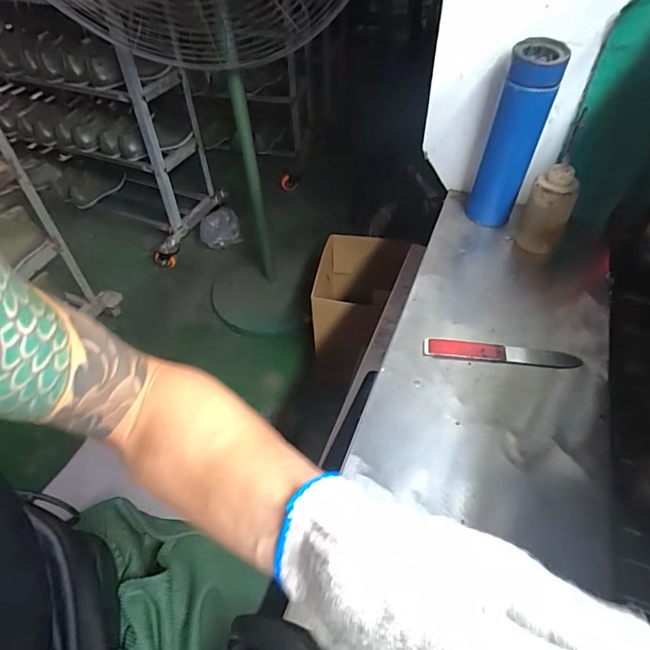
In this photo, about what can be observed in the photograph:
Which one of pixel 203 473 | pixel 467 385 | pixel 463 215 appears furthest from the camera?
pixel 463 215

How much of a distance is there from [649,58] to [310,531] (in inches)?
24.46

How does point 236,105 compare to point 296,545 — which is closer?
point 296,545

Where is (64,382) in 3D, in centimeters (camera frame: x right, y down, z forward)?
(-15.6, 3.4, 27.5)

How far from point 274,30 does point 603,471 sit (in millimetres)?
990

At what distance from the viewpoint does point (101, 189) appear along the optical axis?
1803 mm

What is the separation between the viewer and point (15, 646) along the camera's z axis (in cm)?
28.2

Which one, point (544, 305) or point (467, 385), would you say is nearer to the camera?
point (467, 385)

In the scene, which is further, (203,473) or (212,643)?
(212,643)

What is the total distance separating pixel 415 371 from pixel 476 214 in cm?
29.6

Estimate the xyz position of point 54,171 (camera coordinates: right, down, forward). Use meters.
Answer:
(-1.075, -0.610, 1.826)

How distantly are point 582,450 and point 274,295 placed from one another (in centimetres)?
117.5

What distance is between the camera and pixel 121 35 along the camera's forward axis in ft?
4.08

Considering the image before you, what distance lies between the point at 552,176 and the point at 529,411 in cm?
29.7

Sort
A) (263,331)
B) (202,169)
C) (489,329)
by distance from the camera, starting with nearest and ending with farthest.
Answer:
(489,329) → (263,331) → (202,169)

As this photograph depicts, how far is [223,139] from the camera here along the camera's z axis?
206.4 cm

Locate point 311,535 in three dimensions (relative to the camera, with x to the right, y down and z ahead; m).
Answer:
(-0.006, 0.094, 0.206)

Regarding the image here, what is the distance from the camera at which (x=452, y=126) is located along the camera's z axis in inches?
26.01

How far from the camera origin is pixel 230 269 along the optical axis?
1.70m

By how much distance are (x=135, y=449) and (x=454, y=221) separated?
0.53 m

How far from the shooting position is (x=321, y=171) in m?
1.84

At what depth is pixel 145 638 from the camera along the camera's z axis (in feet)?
1.29

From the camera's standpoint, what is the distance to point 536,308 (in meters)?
0.56
